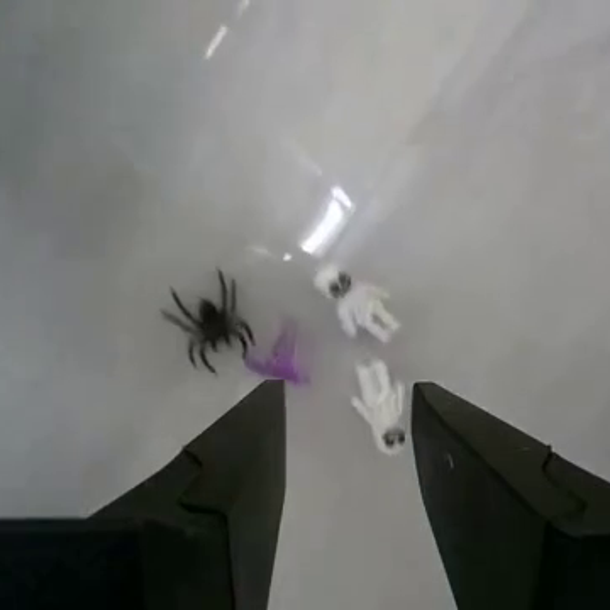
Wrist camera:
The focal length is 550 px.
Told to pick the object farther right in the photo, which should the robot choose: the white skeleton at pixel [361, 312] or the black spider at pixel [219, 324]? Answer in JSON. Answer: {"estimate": "the white skeleton"}
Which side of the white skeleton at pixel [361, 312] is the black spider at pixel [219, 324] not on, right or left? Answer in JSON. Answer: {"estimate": "right"}
